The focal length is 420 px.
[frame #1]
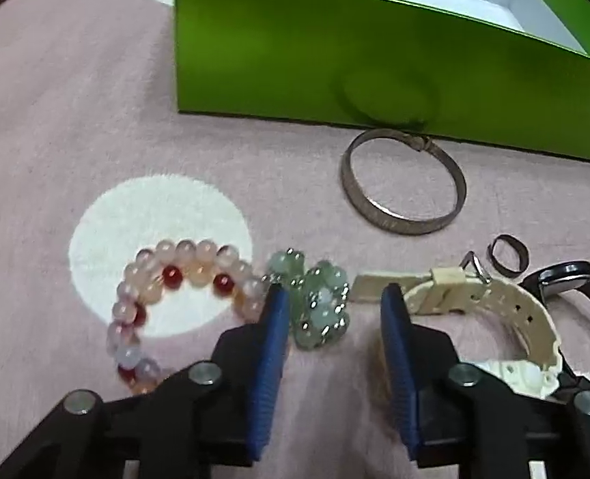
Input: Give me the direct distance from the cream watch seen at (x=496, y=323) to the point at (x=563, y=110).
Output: 124 mm
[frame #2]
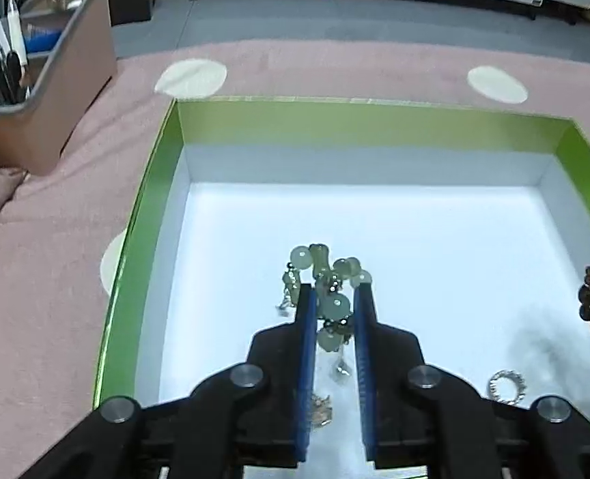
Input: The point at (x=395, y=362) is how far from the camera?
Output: 84 mm
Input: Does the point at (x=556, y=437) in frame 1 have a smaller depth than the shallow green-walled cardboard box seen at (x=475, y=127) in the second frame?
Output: Yes
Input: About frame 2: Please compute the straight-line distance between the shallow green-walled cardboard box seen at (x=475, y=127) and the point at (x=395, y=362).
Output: 217 mm
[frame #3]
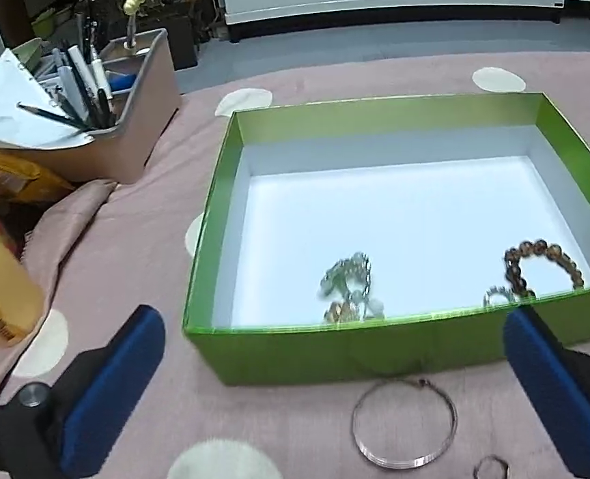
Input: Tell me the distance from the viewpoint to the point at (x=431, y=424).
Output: 220 mm
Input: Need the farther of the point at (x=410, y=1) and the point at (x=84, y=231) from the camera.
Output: The point at (x=410, y=1)
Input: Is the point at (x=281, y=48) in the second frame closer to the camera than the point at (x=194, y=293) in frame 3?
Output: No
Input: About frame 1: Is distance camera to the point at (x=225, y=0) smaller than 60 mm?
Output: No
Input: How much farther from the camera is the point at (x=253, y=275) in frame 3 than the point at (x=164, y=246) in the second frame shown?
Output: 84 mm
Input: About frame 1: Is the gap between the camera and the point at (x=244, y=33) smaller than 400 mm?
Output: Yes
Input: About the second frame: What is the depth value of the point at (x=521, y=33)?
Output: 1544 mm
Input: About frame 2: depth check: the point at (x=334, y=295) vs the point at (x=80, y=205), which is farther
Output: The point at (x=80, y=205)
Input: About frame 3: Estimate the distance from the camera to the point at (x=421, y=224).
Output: 321 mm
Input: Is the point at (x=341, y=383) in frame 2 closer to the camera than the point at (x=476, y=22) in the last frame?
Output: Yes
